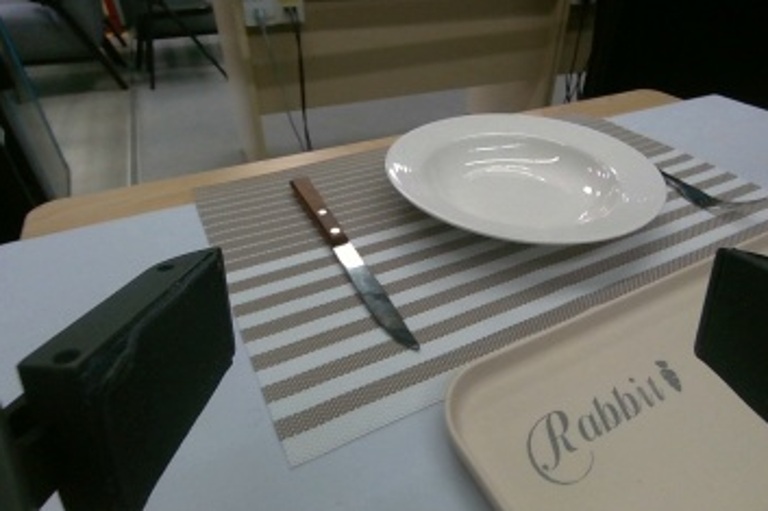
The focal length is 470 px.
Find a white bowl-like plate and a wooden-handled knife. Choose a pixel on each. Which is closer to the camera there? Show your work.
White bowl-like plate: at (523, 177), depth: about 41.4 cm
Wooden-handled knife: at (351, 259), depth: about 32.0 cm
Depths: 32.0 < 41.4
Closer to the camera: wooden-handled knife
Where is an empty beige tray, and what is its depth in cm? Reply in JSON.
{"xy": [649, 429], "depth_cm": 22.2}
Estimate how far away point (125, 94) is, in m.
2.751
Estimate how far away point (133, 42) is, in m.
3.261
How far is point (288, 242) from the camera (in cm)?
34.0
